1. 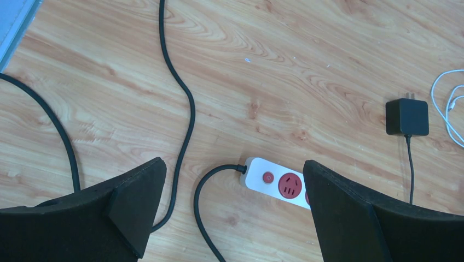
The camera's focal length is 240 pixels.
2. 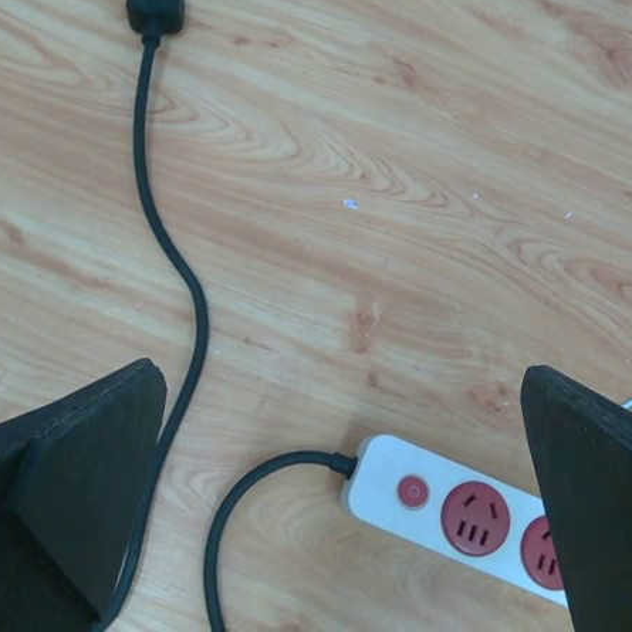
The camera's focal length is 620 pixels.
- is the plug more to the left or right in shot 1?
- Right
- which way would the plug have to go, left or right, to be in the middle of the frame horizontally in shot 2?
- Right
